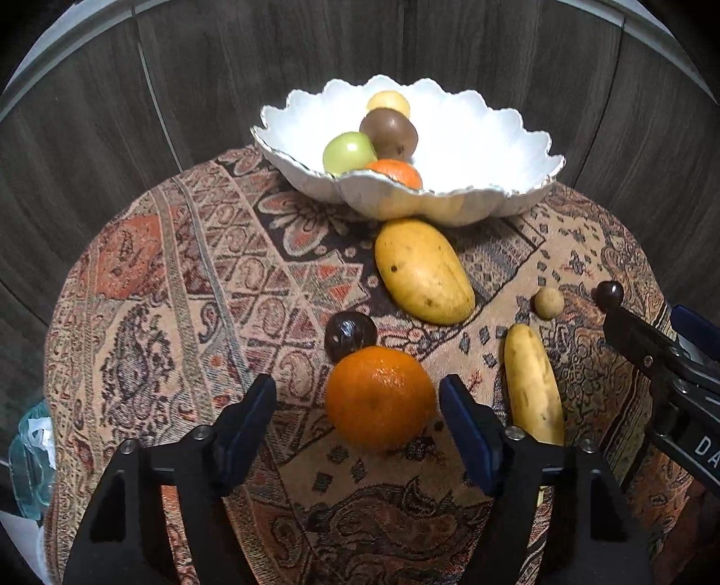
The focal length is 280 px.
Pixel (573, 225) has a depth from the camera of 21.3 centimeters.
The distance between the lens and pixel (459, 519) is 10.0 centimeters.
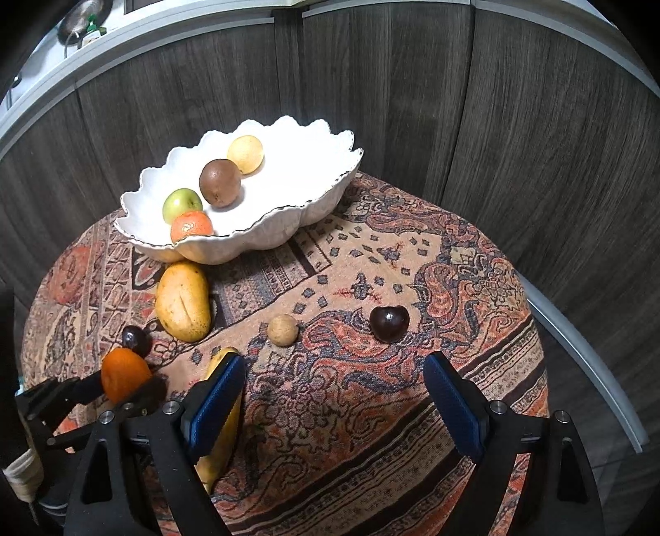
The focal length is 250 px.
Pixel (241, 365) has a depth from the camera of 10.7 centimeters.
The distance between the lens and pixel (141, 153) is 33.2 centimeters.
